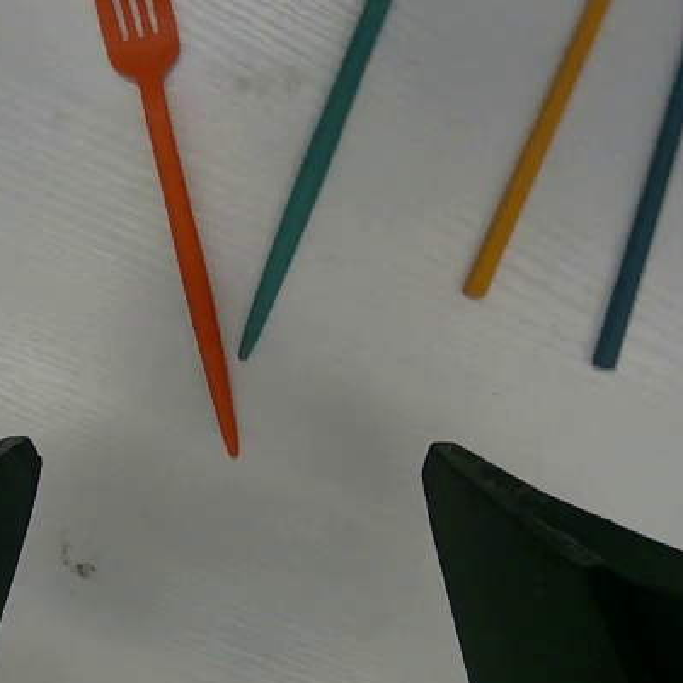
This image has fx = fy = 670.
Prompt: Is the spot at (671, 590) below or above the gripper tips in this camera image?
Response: Below

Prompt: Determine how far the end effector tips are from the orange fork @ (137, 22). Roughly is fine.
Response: 14 cm

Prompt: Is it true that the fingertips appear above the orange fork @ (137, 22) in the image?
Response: No

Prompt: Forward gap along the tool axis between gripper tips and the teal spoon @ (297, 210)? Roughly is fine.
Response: 10 cm

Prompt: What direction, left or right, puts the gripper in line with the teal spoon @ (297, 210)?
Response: Right

